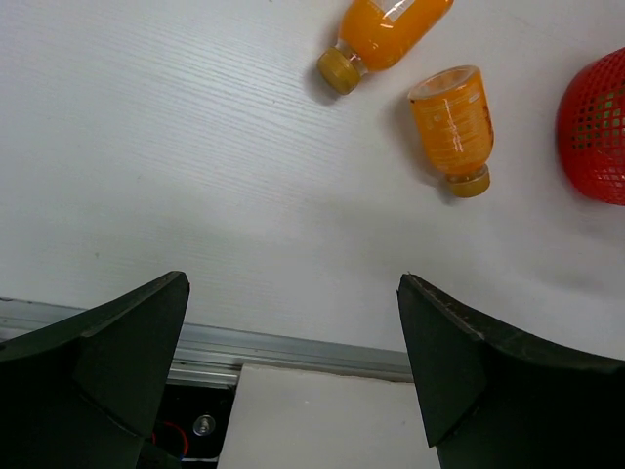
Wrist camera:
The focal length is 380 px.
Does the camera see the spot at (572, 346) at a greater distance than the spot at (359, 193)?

Yep

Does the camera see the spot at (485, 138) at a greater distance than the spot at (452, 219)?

Nope

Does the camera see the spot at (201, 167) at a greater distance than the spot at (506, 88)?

Nope

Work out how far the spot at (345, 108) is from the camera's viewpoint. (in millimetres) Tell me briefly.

I'd estimate 361 millimeters.

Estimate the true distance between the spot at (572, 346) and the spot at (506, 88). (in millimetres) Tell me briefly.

Estimated: 339 millimeters.

